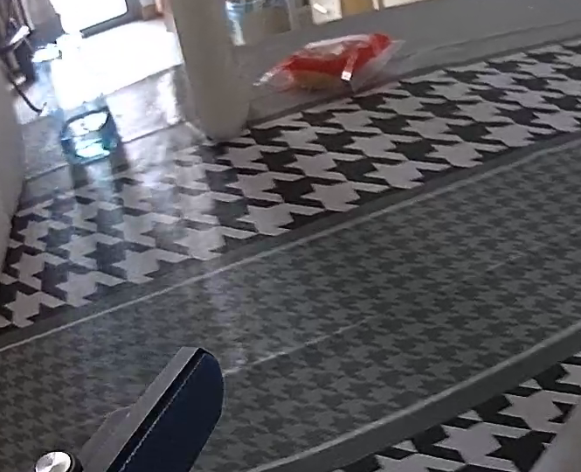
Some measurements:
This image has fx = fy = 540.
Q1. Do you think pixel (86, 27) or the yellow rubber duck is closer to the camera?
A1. I can't spot any yellow rubber duck.

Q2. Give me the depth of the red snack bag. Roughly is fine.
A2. The depth is 349 mm.

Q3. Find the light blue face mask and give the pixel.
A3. I can't answer that: there isn't a light blue face mask in the photo.

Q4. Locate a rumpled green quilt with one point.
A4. No rumpled green quilt in view, so I can't say.

